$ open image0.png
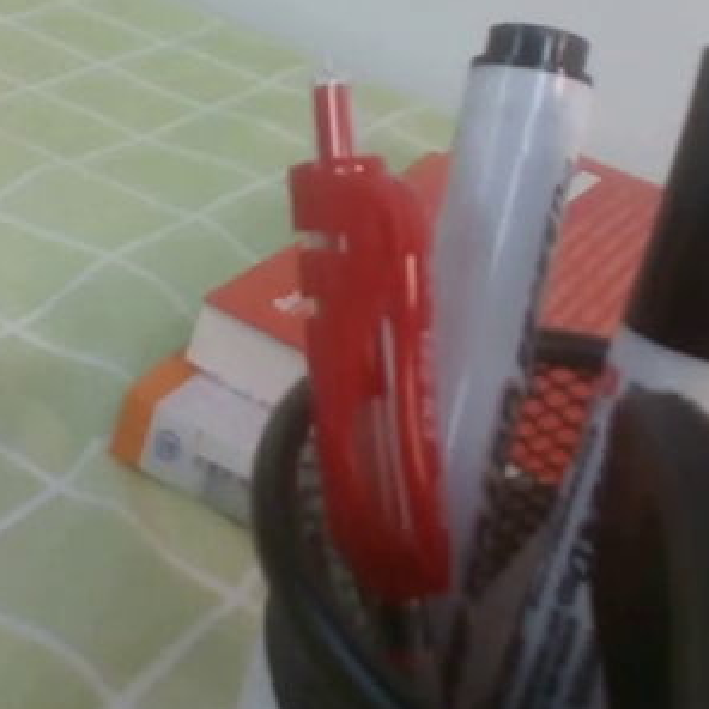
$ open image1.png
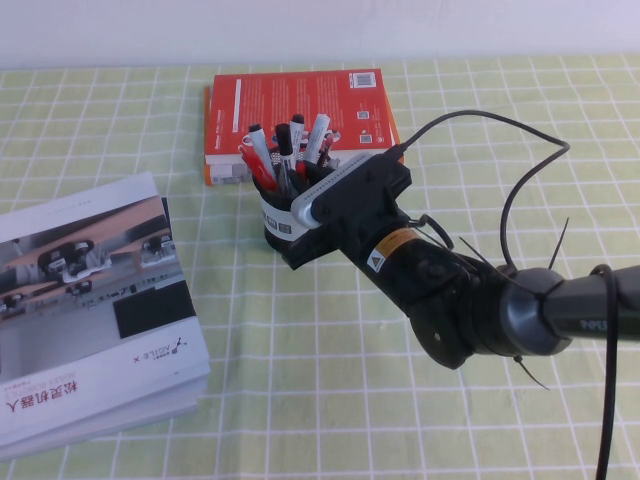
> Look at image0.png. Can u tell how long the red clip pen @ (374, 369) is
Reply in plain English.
It comes to about 2.0 inches.
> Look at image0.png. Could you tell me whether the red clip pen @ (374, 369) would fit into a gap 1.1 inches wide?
yes
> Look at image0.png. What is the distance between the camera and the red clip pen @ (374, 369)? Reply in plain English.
6.3 inches from the camera.
